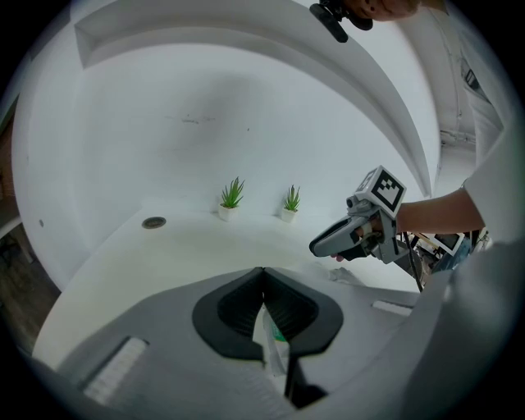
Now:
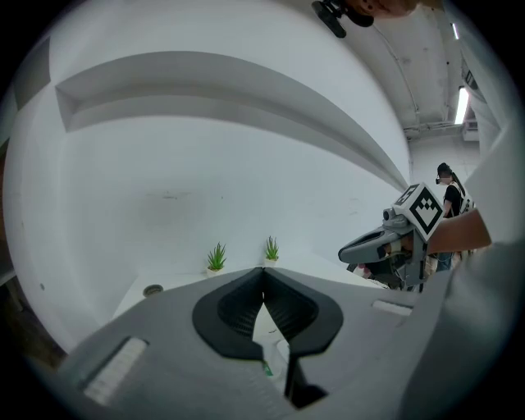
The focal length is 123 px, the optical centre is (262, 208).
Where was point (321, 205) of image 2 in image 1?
[348, 167]
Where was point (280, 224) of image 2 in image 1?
[304, 174]
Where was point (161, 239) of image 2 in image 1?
[172, 168]
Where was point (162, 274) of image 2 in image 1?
[167, 207]
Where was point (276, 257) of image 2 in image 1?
[295, 210]
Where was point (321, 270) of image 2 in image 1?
hidden
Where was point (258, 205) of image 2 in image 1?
[286, 146]
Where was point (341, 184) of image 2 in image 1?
[371, 154]
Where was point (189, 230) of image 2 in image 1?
[206, 159]
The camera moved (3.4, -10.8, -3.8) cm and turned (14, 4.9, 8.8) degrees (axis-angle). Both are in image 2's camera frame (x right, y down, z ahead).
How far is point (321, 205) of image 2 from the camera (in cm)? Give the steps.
Match in image 1: (348, 167)
Lens distortion: too large to triangulate
Estimated depth ≈ 63.4 cm
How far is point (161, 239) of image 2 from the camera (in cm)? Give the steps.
Match in image 1: (172, 168)
Lens distortion: too large to triangulate
Estimated depth ≈ 34.6 cm
